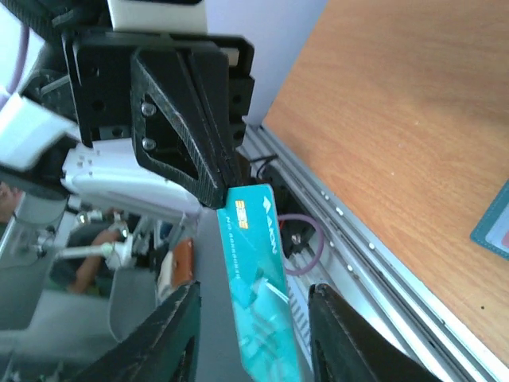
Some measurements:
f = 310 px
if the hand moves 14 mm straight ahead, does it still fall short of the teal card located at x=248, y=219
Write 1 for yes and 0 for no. 1
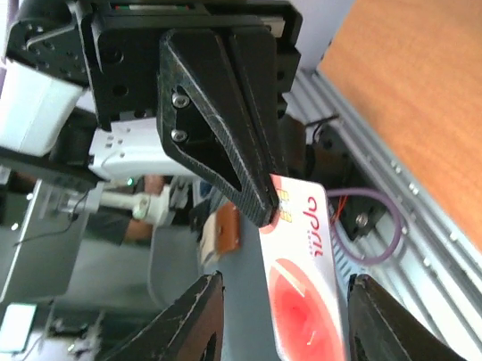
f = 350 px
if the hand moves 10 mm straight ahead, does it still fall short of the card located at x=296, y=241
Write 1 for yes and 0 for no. 1
